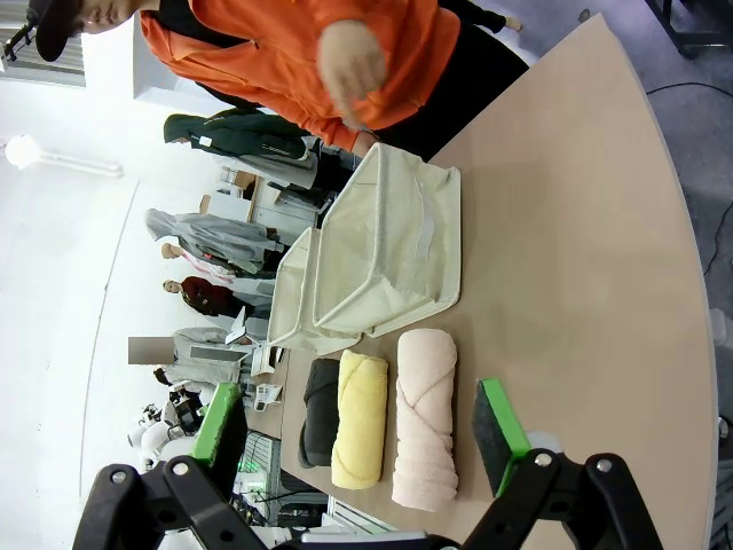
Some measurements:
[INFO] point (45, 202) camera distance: 4.0 meters.
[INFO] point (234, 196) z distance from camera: 3.5 meters.
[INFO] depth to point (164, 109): 3.5 meters.
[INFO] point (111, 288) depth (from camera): 4.5 meters.
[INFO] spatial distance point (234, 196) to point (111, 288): 2.4 meters.
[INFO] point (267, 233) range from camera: 3.1 meters.
